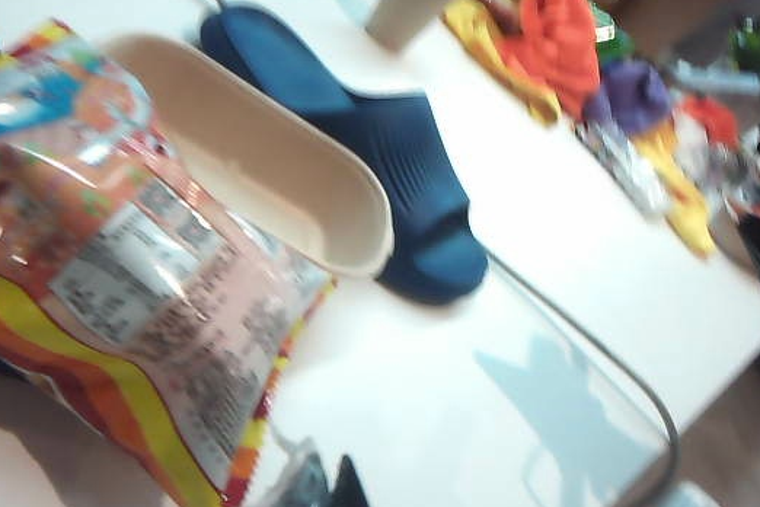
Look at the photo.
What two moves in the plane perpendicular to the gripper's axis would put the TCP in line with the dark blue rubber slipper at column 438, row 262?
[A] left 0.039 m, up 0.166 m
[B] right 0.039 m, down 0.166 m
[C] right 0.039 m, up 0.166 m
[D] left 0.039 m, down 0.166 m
B
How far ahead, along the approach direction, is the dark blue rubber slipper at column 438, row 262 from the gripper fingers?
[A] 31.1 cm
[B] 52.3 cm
A
